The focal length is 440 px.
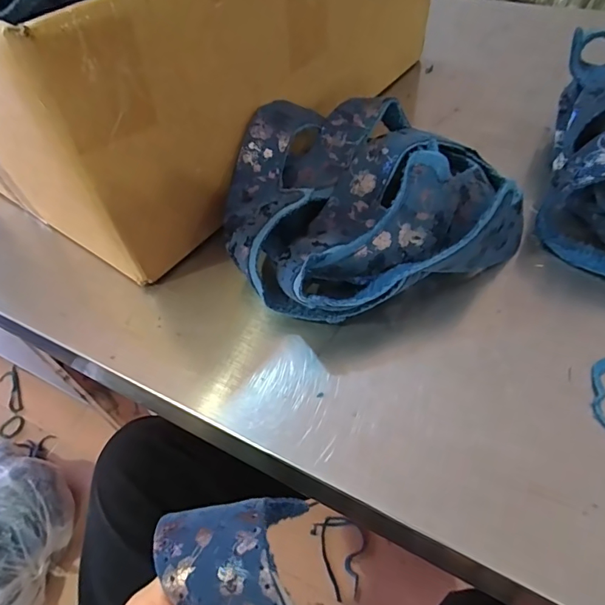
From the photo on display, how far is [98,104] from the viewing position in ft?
0.886

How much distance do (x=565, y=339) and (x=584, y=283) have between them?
0.205 ft

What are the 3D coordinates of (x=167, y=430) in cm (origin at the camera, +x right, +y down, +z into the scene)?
(-14.4, 13.8, 47.4)

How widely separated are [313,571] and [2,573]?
630 millimetres

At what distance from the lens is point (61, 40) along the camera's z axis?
0.779ft

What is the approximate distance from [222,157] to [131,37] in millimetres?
118

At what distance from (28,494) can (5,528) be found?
68mm

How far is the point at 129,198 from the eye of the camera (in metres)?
0.324

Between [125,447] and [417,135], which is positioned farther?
[125,447]

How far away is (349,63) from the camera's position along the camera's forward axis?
0.461 m

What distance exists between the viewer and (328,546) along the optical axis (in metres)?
0.992

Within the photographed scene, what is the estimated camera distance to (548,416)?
0.950ft

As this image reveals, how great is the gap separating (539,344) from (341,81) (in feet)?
1.068

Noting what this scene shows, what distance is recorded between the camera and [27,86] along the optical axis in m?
0.244

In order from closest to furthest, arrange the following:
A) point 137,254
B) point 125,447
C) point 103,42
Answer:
point 103,42
point 137,254
point 125,447

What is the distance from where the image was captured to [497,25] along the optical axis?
0.682 meters

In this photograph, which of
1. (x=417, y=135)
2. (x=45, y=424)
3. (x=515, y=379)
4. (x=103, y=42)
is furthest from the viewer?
(x=45, y=424)

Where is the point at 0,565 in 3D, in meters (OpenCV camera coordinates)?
(-0.599, 0.522, 0.875)

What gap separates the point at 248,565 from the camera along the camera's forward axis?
0.606 feet

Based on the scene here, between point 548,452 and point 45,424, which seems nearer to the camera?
point 548,452

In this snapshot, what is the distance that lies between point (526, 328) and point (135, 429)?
1.304ft

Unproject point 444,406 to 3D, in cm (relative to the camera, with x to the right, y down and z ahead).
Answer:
(9.7, 7.1, 30.1)

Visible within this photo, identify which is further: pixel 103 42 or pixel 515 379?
pixel 515 379
